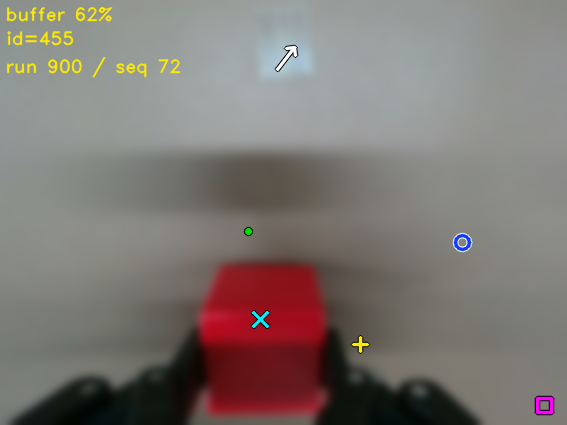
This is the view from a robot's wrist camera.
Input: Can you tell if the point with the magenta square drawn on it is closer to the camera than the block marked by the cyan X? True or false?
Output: false
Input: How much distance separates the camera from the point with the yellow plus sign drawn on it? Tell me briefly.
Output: Approximately 195 millimetres.
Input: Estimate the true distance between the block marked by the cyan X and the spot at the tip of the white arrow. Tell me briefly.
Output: They're about 121 millimetres apart.
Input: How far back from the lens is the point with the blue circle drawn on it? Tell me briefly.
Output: Looks like 182 millimetres.
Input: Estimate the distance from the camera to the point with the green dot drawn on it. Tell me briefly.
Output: 177 millimetres, roughly.
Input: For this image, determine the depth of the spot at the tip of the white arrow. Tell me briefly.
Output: 157 millimetres or so.
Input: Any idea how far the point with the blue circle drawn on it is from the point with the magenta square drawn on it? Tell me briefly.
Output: 124 millimetres
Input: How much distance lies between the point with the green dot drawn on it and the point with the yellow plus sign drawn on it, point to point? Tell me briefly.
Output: Close to 92 millimetres.
